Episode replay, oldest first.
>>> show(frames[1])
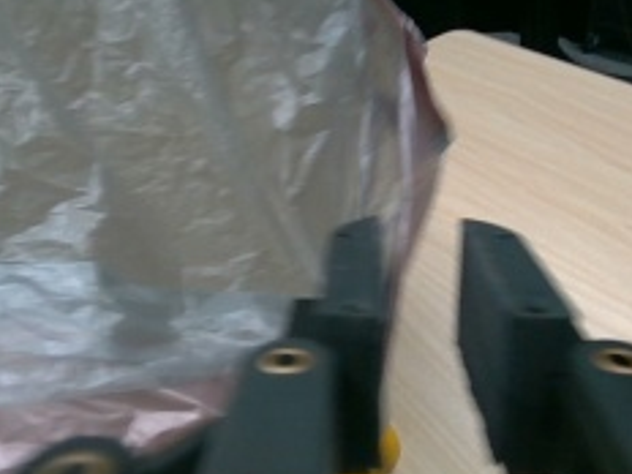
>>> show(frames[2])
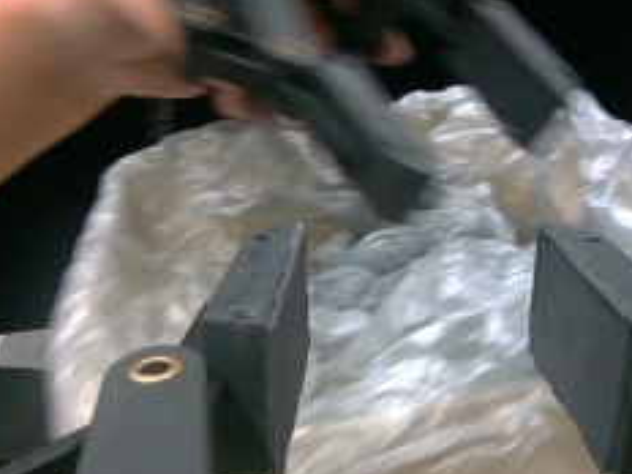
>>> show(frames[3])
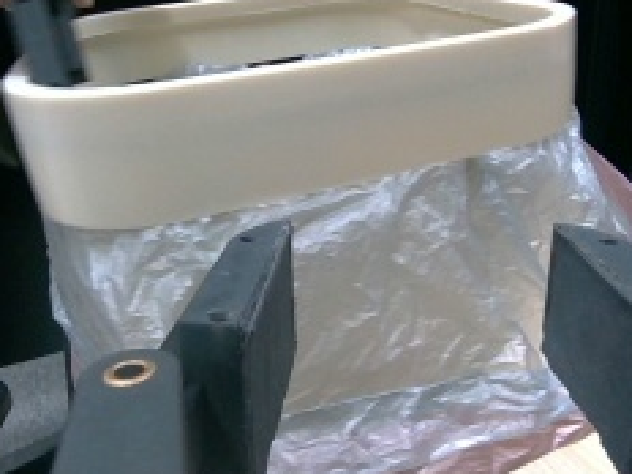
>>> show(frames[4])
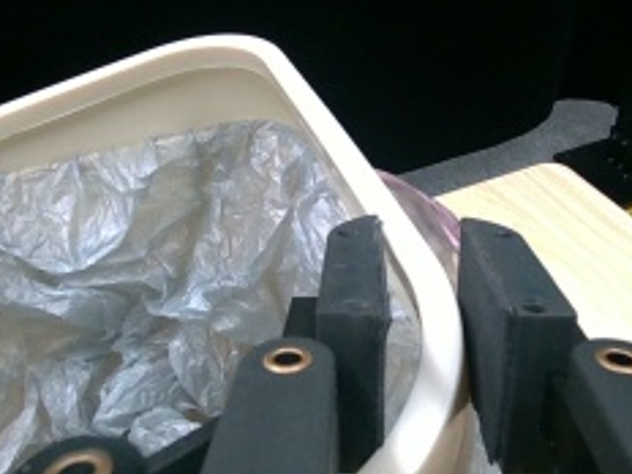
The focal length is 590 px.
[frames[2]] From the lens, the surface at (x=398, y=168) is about 13 centimetres away.
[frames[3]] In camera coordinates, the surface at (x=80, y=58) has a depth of 18 centimetres.
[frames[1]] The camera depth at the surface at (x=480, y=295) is 9 centimetres.
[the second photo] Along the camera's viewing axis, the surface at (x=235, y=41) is 14 centimetres out.
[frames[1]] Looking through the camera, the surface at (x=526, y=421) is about 8 centimetres away.
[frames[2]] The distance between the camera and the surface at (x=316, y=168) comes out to 25 centimetres.
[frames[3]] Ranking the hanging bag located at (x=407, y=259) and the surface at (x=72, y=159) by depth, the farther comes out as the hanging bag located at (x=407, y=259).
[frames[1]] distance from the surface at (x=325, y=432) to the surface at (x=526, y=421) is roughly 3 centimetres
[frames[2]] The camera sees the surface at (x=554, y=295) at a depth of 9 centimetres.
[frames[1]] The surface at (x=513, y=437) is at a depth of 8 centimetres.
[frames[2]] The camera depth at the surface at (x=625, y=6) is 136 centimetres.
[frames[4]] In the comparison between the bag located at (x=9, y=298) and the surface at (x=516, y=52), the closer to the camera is the bag located at (x=9, y=298).
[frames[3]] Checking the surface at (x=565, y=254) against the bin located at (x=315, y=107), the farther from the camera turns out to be the bin located at (x=315, y=107).
